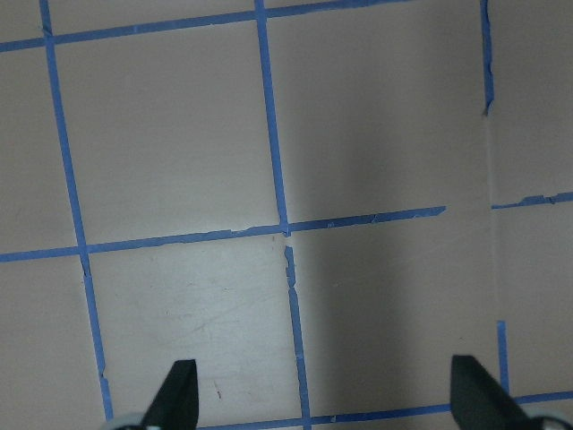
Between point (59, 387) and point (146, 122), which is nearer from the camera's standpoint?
point (146, 122)

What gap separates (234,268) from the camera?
487 millimetres

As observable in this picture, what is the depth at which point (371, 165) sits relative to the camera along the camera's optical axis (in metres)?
0.471

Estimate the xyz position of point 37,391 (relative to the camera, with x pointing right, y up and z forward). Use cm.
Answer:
(-30.9, -21.5, 50.8)

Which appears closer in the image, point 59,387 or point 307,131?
point 307,131

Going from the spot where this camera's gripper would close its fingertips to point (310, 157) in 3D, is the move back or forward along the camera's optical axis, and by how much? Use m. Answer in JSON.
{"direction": "forward", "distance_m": 0.311}

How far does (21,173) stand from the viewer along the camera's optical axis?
1.570 ft

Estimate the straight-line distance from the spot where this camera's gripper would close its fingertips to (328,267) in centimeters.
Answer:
32.6

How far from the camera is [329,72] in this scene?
0.460 metres

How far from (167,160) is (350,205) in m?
0.215

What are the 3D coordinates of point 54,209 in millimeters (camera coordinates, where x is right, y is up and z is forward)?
(-273, 9, 482)

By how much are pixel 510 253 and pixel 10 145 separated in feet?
1.934

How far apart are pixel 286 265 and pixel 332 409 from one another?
18.7 cm

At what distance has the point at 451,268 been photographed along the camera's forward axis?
0.482 m

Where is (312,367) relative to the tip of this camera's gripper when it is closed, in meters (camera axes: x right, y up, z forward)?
(0.015, -0.124, 0.338)

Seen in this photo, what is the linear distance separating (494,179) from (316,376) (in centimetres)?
31.0

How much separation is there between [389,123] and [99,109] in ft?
1.074

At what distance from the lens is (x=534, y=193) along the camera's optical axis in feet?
1.546

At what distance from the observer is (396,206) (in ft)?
1.560

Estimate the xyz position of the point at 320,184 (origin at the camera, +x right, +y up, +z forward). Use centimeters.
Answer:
(3.7, 3.6, 47.5)

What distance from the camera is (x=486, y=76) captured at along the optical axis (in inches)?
18.03

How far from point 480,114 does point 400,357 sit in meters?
0.295

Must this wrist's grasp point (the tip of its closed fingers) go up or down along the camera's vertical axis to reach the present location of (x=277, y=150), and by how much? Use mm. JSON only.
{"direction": "up", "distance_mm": 133}

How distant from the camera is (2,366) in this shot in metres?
0.505
